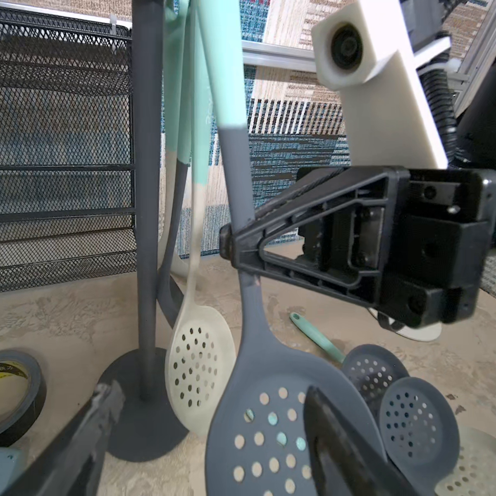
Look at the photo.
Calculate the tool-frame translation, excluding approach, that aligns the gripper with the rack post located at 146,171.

Left: 47 mm, up: 38 mm.

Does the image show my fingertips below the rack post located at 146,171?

Yes.

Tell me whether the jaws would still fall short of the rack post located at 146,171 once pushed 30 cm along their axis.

No.

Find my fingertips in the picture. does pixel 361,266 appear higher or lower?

Higher.

